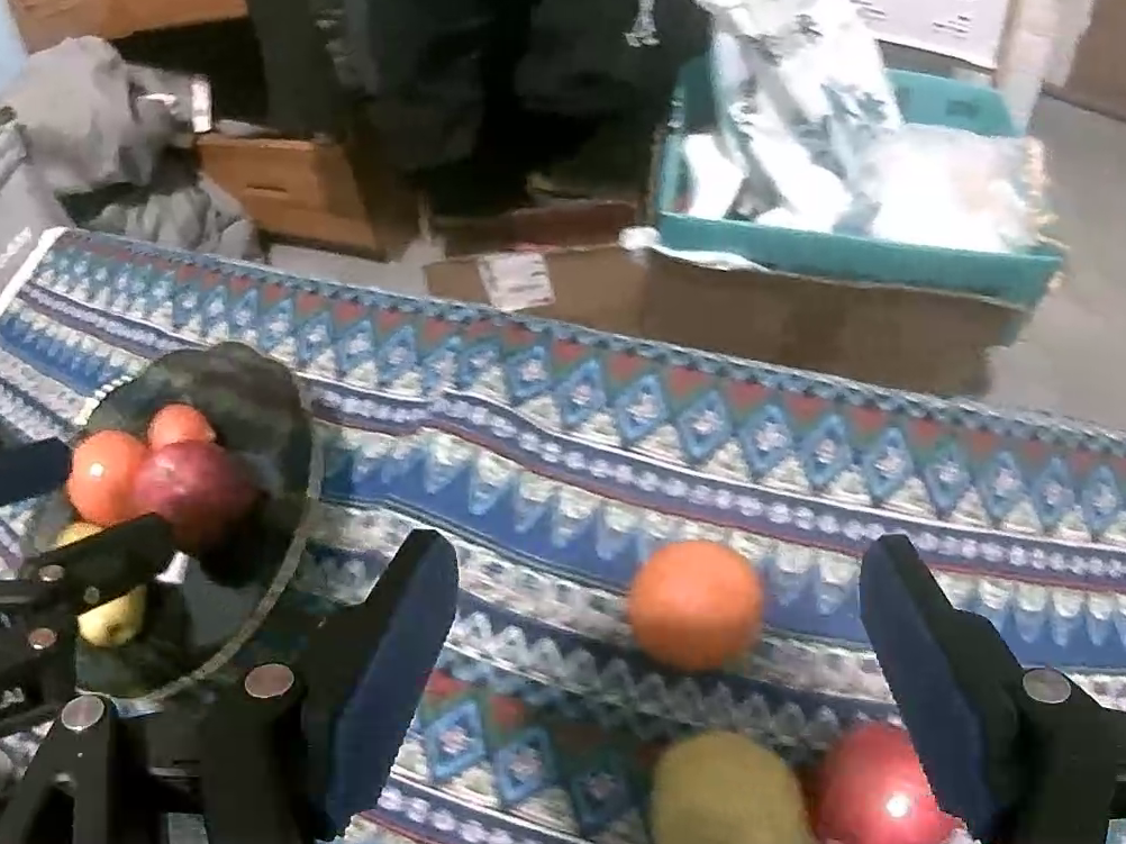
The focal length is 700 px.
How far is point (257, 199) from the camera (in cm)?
92.0
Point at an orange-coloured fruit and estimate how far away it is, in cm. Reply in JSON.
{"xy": [695, 593], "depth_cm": 29.0}
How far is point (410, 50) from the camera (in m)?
0.54
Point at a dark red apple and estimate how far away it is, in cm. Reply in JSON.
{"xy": [882, 822], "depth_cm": 22.1}
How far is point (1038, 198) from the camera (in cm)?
46.8
